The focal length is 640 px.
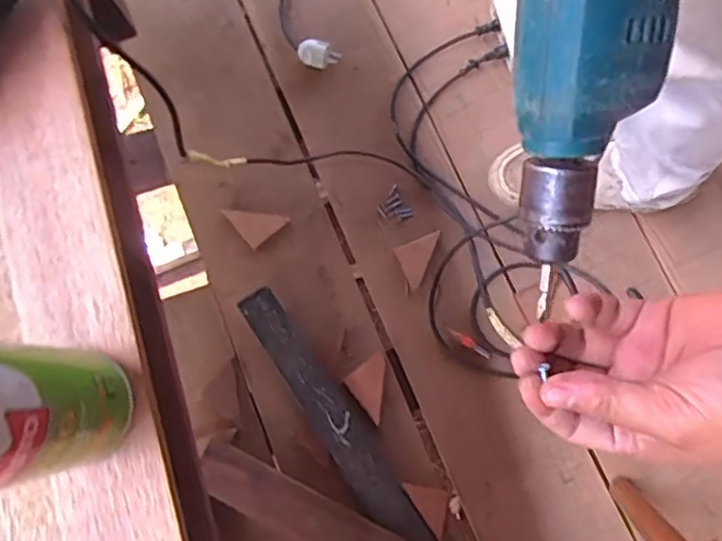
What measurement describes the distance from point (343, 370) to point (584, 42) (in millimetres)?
662

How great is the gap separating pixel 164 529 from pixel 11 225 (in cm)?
20.4

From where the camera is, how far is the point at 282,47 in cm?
96.4

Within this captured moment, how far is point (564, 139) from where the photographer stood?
26.9 cm

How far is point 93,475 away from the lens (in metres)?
0.361

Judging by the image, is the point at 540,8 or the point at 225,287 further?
the point at 225,287

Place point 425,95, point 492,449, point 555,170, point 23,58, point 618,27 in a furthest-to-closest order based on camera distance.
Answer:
1. point 425,95
2. point 492,449
3. point 23,58
4. point 555,170
5. point 618,27

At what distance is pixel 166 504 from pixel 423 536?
0.535 metres

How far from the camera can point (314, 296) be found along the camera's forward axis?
0.895 metres

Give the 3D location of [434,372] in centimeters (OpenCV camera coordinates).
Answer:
(10.0, 13.9, 87.4)

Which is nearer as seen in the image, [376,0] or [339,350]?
[339,350]

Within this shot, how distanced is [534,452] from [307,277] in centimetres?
38.8

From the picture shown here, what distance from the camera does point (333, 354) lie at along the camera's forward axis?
872 millimetres

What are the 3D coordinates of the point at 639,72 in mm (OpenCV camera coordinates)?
(113, -80, 262)

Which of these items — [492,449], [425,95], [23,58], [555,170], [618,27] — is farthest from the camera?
[425,95]

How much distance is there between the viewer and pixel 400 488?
833mm

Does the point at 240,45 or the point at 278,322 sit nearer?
the point at 278,322

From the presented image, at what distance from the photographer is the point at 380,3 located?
98.8 centimetres

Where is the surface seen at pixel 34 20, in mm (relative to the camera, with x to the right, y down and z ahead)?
(-212, -162, 417)

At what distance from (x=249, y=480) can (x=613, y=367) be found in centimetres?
61.5

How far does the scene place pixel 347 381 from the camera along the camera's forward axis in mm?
859

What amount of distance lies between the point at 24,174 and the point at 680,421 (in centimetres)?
38.6

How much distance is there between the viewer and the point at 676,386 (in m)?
0.283
